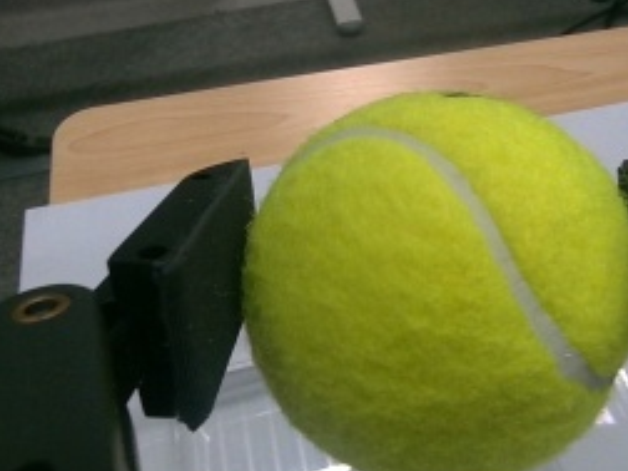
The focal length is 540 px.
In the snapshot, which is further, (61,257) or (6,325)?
(61,257)

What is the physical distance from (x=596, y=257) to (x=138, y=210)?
271 mm

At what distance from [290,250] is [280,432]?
0.161 metres

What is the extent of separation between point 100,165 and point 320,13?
1.308 metres

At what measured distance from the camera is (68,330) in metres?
0.075

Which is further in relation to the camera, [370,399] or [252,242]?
[252,242]

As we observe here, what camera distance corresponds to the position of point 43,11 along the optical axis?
1.560 metres

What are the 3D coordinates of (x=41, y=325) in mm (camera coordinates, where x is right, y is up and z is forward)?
(-35, -12, 76)

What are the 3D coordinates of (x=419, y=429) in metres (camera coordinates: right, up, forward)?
(0.016, -0.029, 0.079)

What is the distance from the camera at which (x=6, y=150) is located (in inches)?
48.71

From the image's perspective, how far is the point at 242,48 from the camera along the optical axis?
144.0 centimetres

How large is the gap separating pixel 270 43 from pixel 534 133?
1.456m

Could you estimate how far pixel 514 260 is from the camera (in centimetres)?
7.4

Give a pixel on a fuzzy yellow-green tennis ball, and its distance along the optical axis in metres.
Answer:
[444, 287], 0.074 metres

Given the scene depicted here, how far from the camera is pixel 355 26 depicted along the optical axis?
144.6cm

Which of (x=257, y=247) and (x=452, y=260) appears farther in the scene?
(x=257, y=247)

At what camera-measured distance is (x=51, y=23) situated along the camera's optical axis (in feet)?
5.008

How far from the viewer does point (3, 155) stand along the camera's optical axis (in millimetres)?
1271
